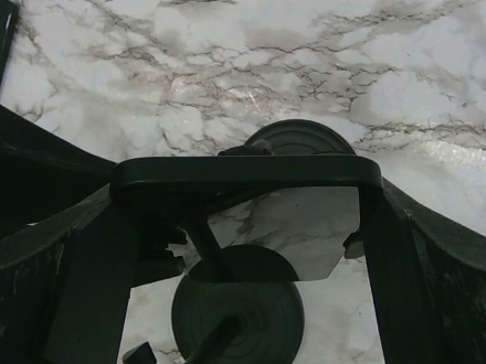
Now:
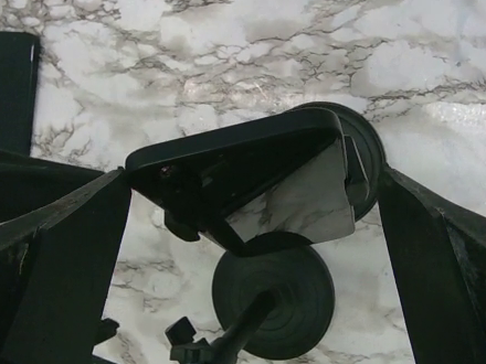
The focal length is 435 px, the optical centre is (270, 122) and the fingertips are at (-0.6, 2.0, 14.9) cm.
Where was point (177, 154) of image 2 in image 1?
[184, 177]
